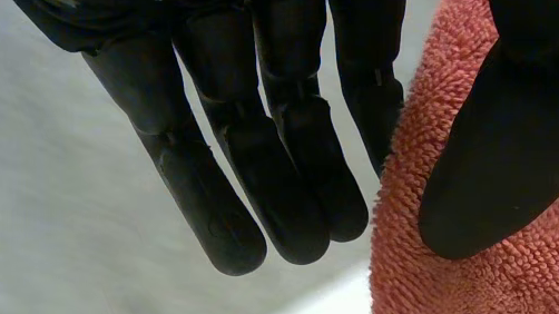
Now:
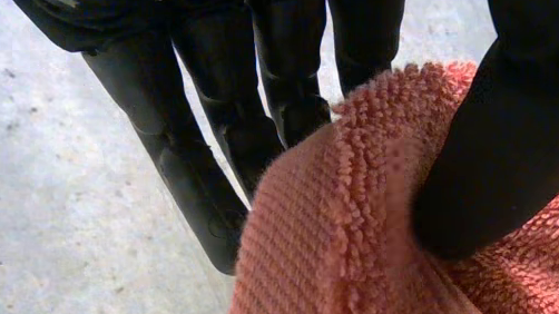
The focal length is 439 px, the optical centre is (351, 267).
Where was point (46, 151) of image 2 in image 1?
out of view
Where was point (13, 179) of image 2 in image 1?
out of view
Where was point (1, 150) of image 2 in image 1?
out of view
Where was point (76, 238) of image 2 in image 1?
out of view
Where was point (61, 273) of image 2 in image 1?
out of view
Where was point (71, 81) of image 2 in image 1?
out of view
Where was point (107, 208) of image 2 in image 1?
out of view
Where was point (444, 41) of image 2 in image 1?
out of view
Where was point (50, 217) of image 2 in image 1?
out of view
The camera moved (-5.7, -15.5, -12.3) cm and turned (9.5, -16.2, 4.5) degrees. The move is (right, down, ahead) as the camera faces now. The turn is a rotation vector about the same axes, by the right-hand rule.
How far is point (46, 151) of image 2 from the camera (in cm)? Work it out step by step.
Same point in image 1: out of view, so can't triangulate
Estimated depth: about 64.8 cm
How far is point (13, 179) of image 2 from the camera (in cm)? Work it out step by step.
Same point in image 1: out of view, so can't triangulate
Estimated depth: about 62.1 cm
